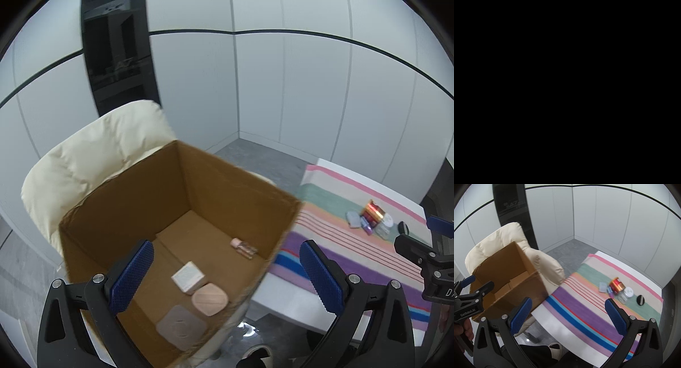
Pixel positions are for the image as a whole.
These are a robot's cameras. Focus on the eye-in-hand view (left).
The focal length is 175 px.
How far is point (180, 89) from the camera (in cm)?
94.3
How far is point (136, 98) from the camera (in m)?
0.757
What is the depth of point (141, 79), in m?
0.715
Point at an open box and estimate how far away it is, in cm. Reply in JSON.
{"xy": [181, 181], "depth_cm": 40.6}
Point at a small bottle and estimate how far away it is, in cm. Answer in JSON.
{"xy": [244, 248], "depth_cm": 38.1}
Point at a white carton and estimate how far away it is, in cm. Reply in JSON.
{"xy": [188, 276], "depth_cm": 29.4}
